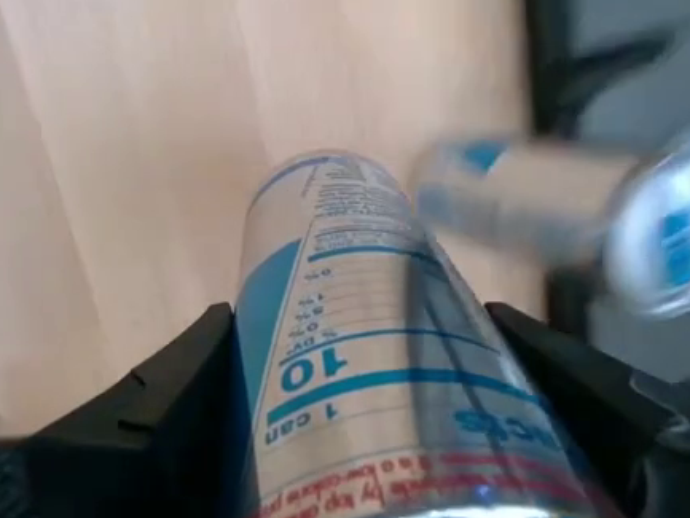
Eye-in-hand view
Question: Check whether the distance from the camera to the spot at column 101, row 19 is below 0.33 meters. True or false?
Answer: True

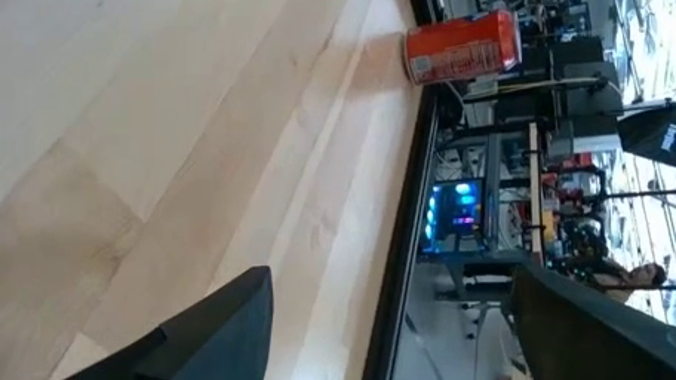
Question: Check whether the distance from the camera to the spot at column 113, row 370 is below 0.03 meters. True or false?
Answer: False

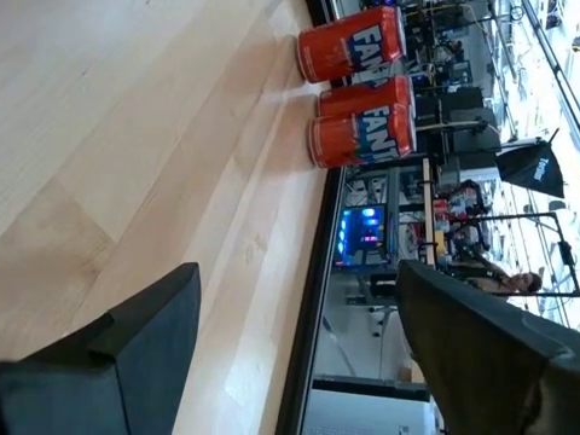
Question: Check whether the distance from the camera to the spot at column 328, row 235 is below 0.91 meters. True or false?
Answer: True

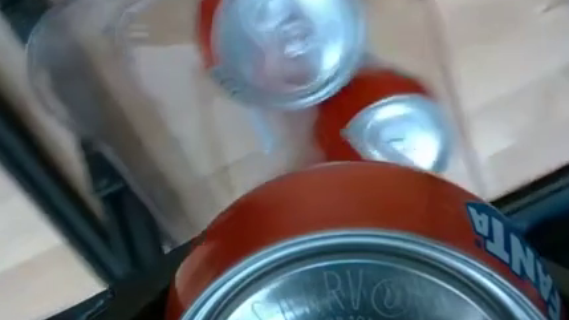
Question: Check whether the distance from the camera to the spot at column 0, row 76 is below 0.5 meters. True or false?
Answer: True

